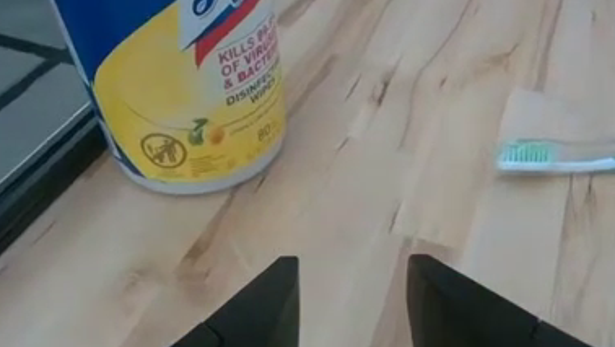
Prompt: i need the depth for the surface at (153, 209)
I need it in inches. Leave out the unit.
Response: 12.0

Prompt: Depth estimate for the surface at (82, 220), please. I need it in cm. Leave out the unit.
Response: 30.2

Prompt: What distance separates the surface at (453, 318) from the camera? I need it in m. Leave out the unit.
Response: 0.080

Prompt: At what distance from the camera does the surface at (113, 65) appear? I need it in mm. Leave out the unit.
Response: 247

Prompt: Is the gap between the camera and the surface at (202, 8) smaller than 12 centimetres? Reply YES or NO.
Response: NO

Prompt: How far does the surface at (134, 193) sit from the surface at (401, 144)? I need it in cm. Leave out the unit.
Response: 16.5

